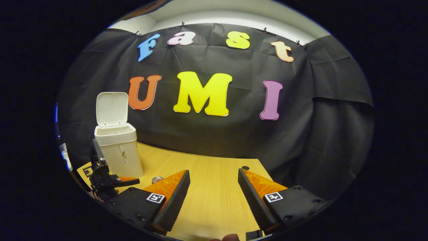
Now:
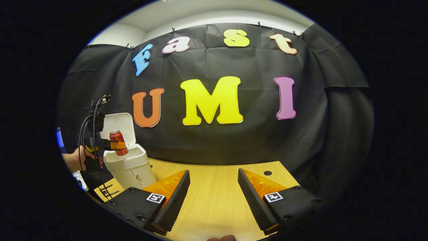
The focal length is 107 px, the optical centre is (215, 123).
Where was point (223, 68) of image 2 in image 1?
[219, 66]
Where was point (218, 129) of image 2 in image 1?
[205, 119]
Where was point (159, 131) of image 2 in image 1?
[149, 114]
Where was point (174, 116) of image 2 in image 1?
[166, 102]
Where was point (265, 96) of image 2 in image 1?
[252, 96]
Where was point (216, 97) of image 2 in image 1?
[208, 90]
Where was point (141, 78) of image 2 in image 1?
[142, 64]
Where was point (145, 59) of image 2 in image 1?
[149, 47]
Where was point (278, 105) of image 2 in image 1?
[263, 106]
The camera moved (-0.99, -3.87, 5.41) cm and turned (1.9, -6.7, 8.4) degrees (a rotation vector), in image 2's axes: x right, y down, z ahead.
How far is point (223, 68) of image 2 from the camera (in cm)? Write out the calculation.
Same point in image 1: (219, 66)
Lens distortion: too large to triangulate
Depth ≈ 56.6 cm
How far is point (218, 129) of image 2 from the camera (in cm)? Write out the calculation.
Same point in image 1: (205, 119)
Lens distortion: small
Without the rotation = (205, 119) rotated by (-1.9, 6.7, -8.4) degrees = (217, 123)
Shift in y = 123 - 129 = -6 px, too small to triangulate
Depth ≈ 61.1 cm
